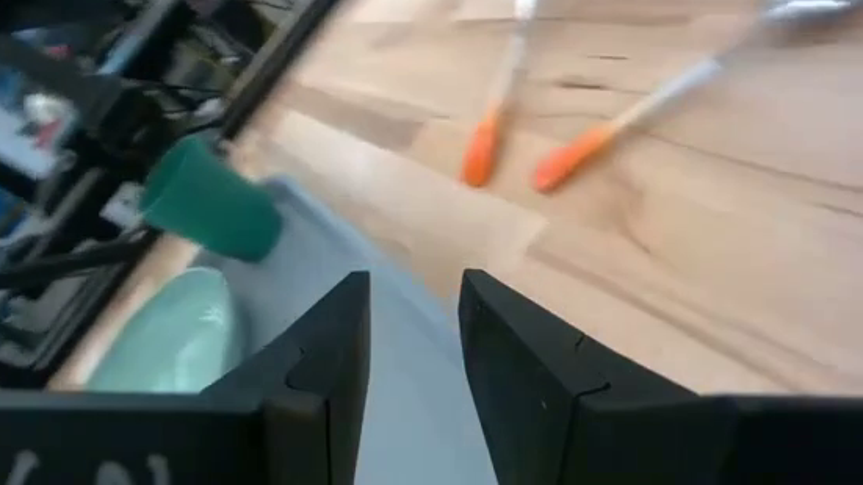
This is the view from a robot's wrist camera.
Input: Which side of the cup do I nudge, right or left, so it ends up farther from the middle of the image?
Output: Right.
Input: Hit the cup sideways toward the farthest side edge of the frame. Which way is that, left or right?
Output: Right.
